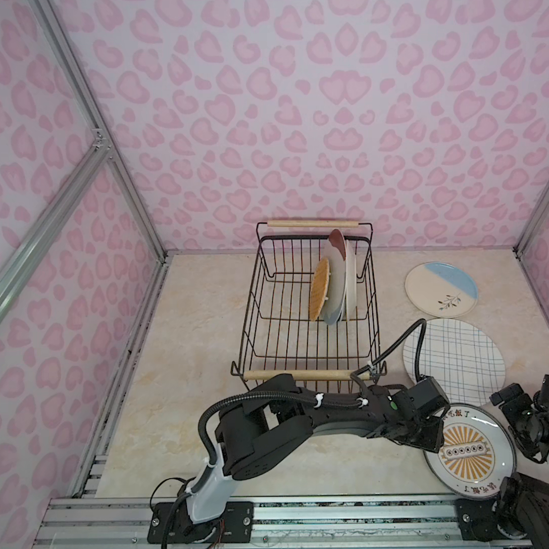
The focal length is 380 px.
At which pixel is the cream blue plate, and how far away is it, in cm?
(437, 289), 112.2 cm
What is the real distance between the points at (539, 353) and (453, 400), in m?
0.292
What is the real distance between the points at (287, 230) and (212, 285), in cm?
28.7
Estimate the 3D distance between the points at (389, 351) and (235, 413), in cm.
33.7
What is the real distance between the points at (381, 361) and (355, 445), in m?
0.239
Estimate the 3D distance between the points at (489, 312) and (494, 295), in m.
0.070
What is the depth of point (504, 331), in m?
1.038
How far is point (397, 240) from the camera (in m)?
1.244
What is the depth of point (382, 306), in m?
1.088
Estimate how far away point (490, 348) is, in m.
0.989
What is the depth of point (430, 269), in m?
1.170
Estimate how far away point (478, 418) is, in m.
0.870
